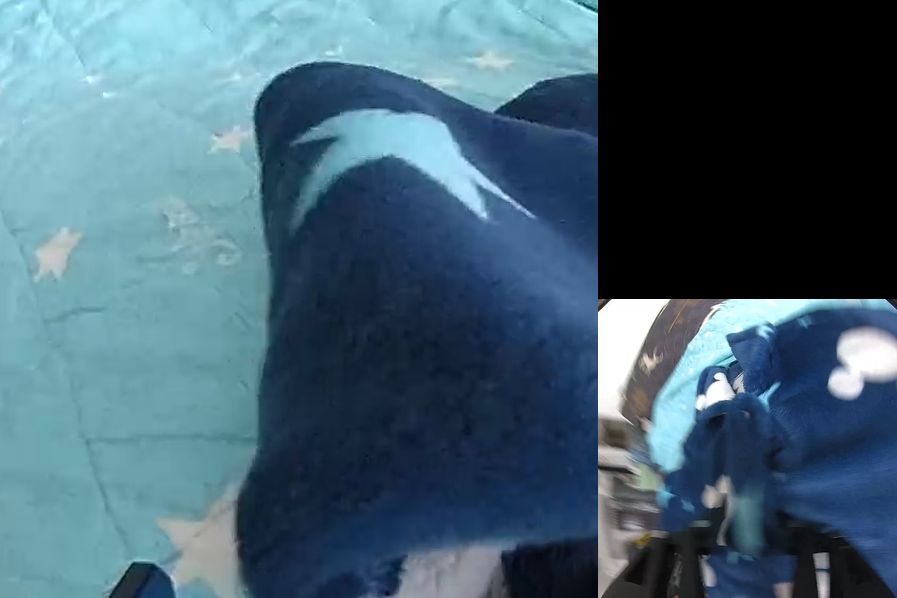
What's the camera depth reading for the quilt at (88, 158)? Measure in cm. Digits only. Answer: 29.5
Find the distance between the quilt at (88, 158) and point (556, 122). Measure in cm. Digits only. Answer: 20.8
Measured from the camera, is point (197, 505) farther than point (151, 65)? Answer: no
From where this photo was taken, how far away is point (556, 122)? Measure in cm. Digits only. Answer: 18.4
